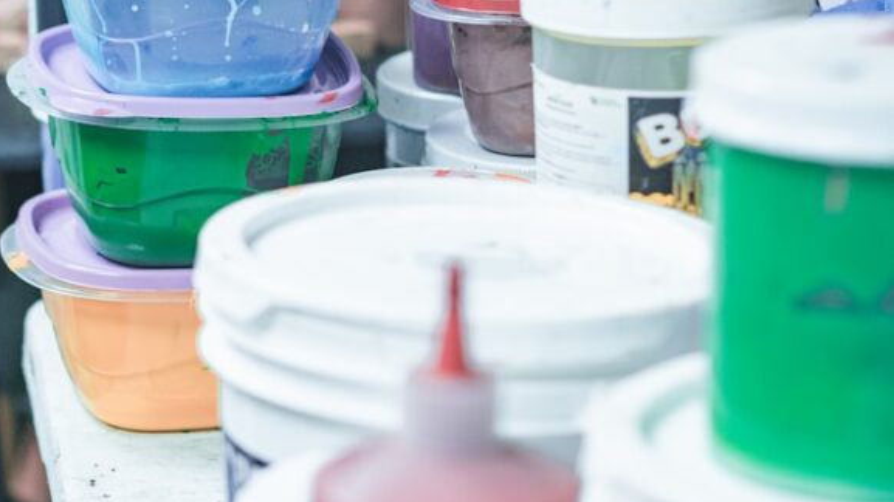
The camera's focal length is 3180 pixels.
The white plastic bucket located at (381, 318) is at a depth of 1.06m.
